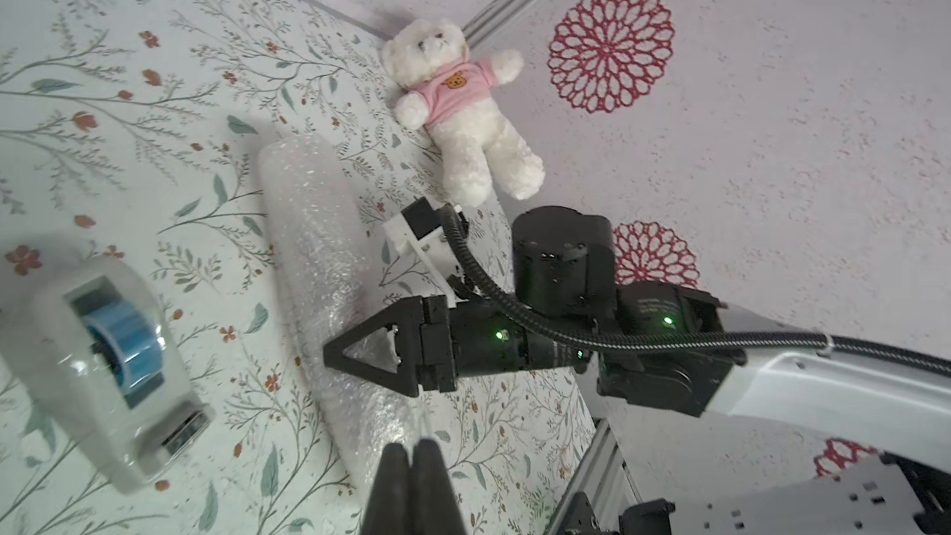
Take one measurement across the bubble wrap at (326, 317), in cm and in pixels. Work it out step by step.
Physical span ≈ 7.8 cm
Endpoints: (295, 327), (378, 301)
Apparent span = √((378 - 295)² + (327 - 301)²) = 87 px
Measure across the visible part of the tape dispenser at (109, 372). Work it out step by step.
Physical span ≈ 10.6 cm
Endpoints: (49, 283), (169, 461)
Apparent span = √((169 - 49)² + (461 - 283)²) = 215 px
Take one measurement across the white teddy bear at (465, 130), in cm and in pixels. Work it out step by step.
Physical span ≈ 28.7 cm
Endpoints: (444, 20), (480, 204)
Apparent span = √((480 - 444)² + (204 - 20)²) = 187 px
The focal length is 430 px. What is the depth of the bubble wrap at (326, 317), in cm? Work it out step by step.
Distance from the camera = focal length × physical span / apparent span = 430 × 7.8 / 87 = 38.6 cm
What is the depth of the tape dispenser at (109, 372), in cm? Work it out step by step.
Distance from the camera = focal length × physical span / apparent span = 430 × 10.6 / 215 = 21.2 cm
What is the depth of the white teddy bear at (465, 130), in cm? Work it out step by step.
Distance from the camera = focal length × physical span / apparent span = 430 × 28.7 / 187 = 66.0 cm
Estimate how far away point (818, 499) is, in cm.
37.6
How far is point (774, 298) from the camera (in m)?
0.663
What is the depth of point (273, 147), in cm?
39.5
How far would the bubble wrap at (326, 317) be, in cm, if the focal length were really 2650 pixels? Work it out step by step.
Distance from the camera = focal length × physical span / apparent span = 2650 × 7.8 / 87 = 237.6 cm
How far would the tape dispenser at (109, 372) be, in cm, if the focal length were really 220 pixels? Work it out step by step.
Distance from the camera = focal length × physical span / apparent span = 220 × 10.6 / 215 = 10.8 cm
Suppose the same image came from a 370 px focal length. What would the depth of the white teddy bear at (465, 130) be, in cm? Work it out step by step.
Distance from the camera = focal length × physical span / apparent span = 370 × 28.7 / 187 = 56.8 cm
